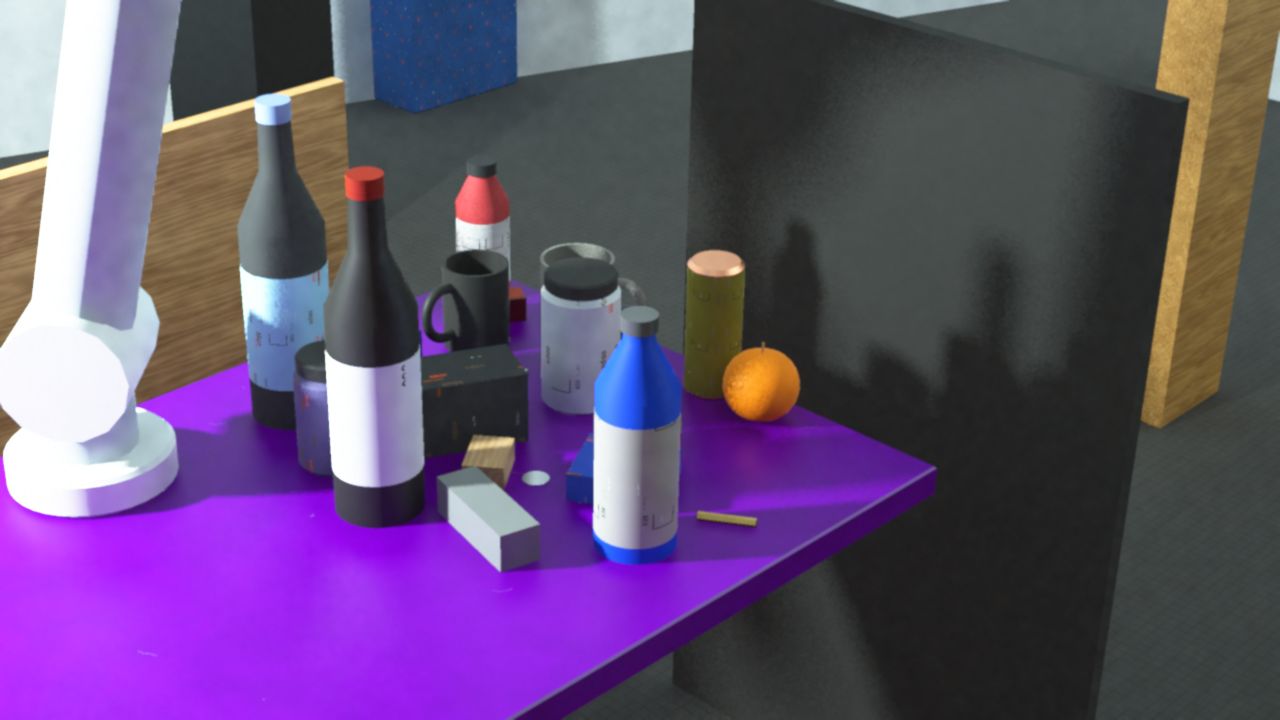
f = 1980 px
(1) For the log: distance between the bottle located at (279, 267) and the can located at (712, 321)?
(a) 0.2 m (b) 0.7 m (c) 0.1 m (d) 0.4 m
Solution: d
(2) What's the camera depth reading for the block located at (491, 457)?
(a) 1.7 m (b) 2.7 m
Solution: a
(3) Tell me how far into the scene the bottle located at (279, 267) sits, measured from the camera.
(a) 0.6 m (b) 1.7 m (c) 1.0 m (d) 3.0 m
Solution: b
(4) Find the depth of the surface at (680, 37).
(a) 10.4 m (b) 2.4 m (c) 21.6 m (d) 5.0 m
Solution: d
